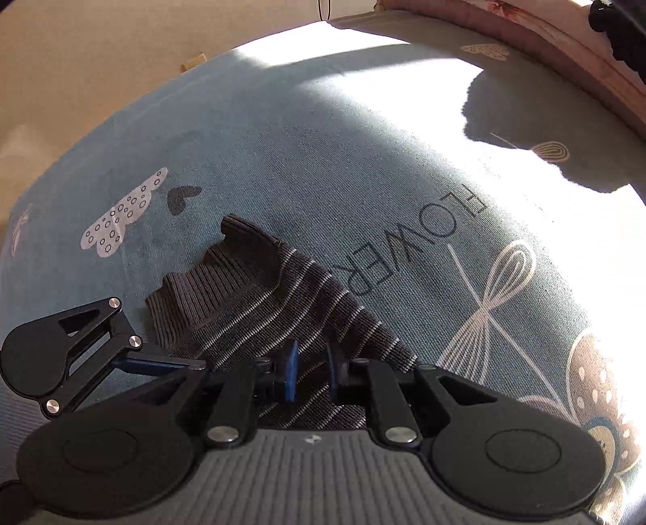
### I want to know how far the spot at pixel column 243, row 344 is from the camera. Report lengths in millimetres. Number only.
172

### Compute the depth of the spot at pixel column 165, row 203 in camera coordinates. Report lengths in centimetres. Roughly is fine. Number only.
26

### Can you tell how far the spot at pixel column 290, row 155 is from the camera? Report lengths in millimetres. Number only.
251

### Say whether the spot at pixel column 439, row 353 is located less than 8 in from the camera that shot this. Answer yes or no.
Yes

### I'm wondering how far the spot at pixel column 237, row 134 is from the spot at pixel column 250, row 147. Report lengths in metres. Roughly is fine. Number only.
0.03

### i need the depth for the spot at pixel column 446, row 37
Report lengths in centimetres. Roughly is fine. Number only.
36

